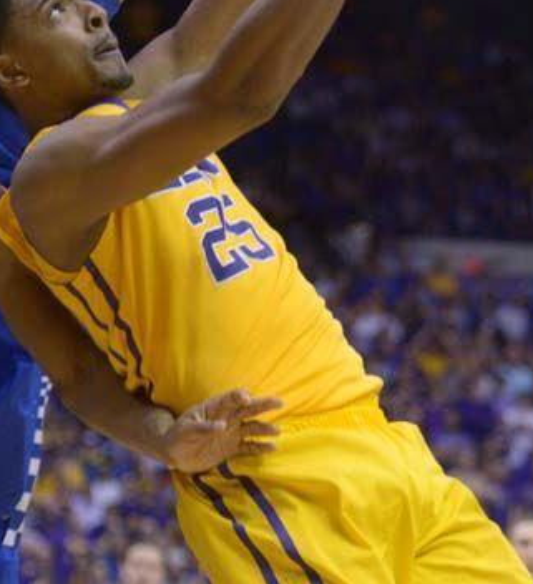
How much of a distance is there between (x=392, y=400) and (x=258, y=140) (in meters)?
5.42

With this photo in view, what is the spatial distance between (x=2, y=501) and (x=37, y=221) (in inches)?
51.1

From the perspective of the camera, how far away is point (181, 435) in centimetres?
370

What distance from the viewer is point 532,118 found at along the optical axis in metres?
22.4

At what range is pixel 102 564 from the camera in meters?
13.3

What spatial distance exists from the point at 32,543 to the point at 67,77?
10.1 metres

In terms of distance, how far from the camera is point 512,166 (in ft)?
71.2

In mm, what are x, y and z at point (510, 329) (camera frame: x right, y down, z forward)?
(2267, 348, 18664)

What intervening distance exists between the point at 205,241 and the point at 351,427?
0.46m

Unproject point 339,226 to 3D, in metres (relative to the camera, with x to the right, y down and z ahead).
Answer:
(0.73, -0.66, 20.12)

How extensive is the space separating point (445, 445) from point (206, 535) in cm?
1239

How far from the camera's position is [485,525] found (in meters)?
3.92

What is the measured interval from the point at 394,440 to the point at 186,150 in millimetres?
815

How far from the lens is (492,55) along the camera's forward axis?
75.5ft

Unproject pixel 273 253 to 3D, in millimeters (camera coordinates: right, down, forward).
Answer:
(13, -77, 3994)

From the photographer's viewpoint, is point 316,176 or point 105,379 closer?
point 105,379

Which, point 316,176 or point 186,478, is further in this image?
point 316,176

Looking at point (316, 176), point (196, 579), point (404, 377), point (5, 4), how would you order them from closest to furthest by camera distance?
1. point (5, 4)
2. point (196, 579)
3. point (404, 377)
4. point (316, 176)

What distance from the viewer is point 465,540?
3872mm

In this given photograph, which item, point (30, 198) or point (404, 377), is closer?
point (30, 198)

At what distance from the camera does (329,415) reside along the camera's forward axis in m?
3.91

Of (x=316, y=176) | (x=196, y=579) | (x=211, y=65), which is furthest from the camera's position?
(x=316, y=176)

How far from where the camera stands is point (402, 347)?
1771 centimetres
